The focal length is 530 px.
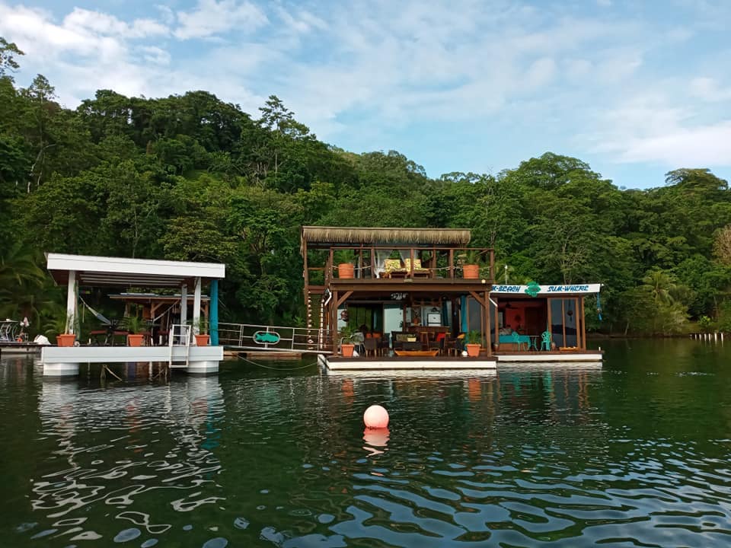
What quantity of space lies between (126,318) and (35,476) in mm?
14266

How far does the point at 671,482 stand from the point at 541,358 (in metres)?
17.8

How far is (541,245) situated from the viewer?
4544cm

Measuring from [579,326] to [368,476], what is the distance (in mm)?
21265

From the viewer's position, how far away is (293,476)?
22.3 ft

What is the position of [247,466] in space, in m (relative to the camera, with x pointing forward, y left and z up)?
(7.24, 1.62, -2.64)

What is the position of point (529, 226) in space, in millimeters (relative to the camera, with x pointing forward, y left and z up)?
(49312, -15317, 4442)

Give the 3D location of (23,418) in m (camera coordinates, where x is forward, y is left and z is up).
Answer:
(10.66, 6.91, -2.91)

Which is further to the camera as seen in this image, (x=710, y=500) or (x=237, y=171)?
(x=237, y=171)

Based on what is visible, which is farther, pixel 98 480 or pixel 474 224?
pixel 474 224

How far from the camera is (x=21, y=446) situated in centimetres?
838

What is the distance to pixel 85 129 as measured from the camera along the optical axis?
5381cm

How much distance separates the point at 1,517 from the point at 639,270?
5663 centimetres

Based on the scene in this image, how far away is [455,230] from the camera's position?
21109 mm

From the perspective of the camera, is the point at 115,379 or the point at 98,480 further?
the point at 115,379

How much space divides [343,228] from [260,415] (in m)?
11.7

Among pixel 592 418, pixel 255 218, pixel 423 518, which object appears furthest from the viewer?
pixel 255 218

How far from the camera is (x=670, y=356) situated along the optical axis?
1092 inches

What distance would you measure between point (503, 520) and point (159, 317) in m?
22.4

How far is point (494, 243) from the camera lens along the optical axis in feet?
147

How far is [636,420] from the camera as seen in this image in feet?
34.0

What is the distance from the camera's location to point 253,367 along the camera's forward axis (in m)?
22.4

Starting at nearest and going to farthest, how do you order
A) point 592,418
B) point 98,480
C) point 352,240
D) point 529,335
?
1. point 98,480
2. point 592,418
3. point 352,240
4. point 529,335
